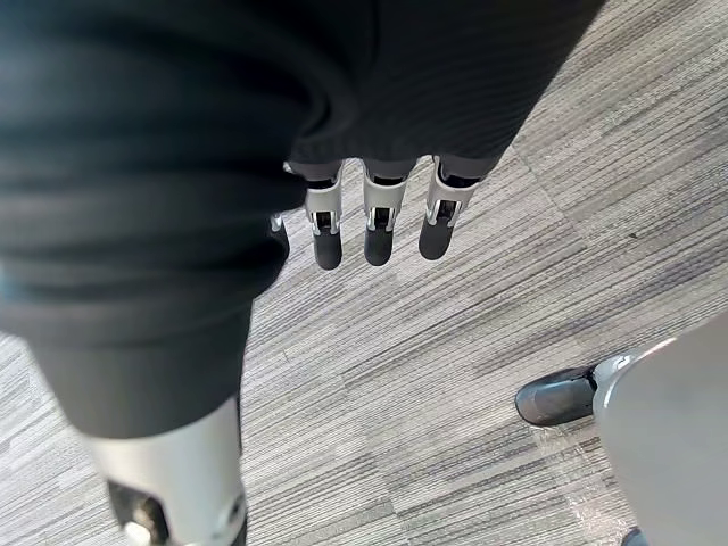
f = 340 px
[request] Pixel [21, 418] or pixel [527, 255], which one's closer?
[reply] Pixel [527, 255].
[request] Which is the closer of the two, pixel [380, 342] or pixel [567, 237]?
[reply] Pixel [567, 237].
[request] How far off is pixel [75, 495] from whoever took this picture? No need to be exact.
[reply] 910 millimeters.
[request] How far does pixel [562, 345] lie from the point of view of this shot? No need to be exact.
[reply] 529 millimeters.
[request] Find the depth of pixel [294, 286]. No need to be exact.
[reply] 727 millimeters.
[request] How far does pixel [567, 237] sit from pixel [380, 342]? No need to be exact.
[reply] 351 millimeters.
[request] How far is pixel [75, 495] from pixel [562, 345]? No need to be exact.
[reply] 1217 millimeters.
